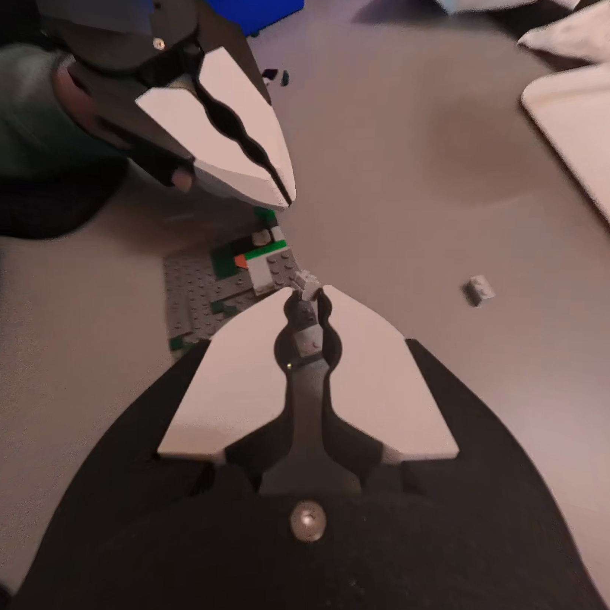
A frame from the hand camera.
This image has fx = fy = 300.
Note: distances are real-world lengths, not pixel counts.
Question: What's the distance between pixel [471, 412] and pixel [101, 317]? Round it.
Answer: 25 cm

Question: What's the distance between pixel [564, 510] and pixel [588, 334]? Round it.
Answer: 9 cm

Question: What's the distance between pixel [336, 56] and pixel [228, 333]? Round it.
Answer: 39 cm

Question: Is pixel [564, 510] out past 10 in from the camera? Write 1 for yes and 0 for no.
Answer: 0

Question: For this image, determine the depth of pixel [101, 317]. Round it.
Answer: 23 cm

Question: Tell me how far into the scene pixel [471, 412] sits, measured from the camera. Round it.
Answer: 7 cm

